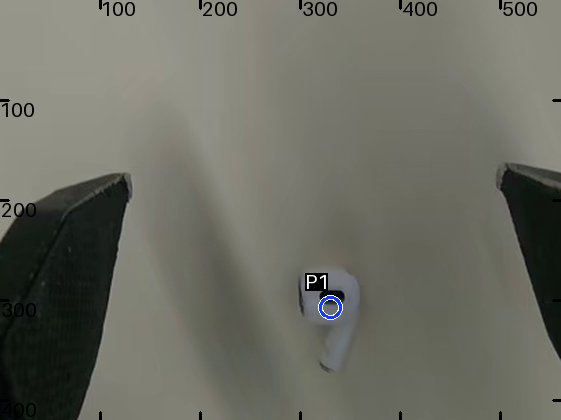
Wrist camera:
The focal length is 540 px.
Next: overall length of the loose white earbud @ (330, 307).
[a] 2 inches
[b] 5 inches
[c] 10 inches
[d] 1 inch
d
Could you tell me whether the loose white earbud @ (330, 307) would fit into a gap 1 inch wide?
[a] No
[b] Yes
b
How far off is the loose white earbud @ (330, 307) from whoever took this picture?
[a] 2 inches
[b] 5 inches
b
